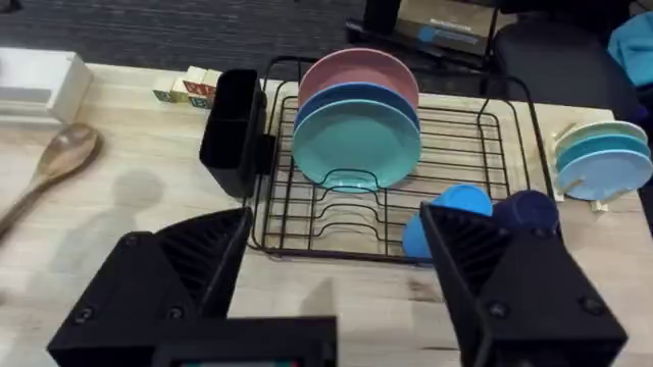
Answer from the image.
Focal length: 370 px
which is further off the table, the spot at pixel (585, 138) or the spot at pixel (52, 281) the spot at pixel (585, 138)
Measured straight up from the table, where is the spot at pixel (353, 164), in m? approximately 0.040 metres
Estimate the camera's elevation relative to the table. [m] approximately 0.527 metres
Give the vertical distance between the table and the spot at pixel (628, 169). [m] approximately 0.089 metres
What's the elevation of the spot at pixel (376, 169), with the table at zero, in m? approximately 0.036 metres
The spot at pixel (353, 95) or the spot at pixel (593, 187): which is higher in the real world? the spot at pixel (353, 95)
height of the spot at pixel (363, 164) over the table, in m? approximately 0.041 metres
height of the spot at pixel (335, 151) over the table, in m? approximately 0.063 metres
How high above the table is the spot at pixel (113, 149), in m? approximately 0.000 metres
